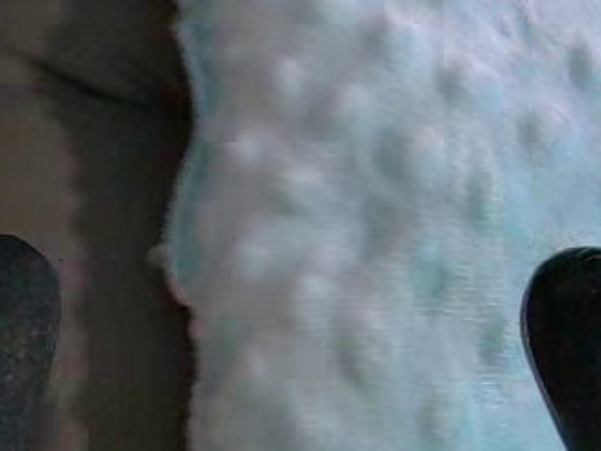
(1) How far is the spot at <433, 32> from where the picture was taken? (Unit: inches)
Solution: It's roughly 7.1 in from the lens.
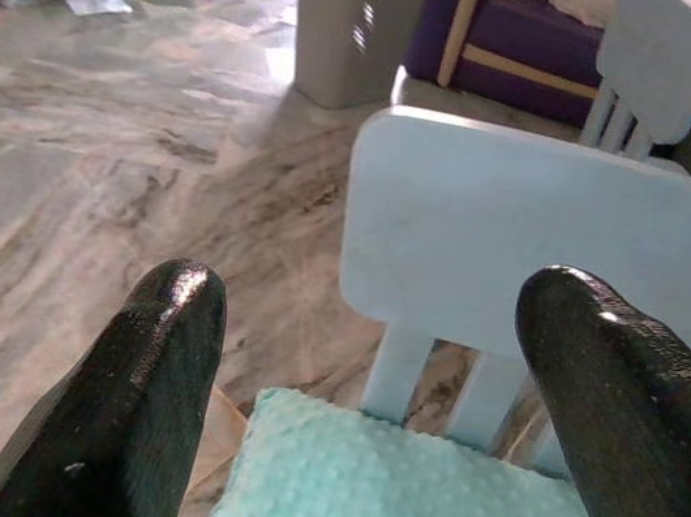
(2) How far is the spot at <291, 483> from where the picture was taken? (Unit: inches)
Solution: It's roughly 17.4 in from the lens.
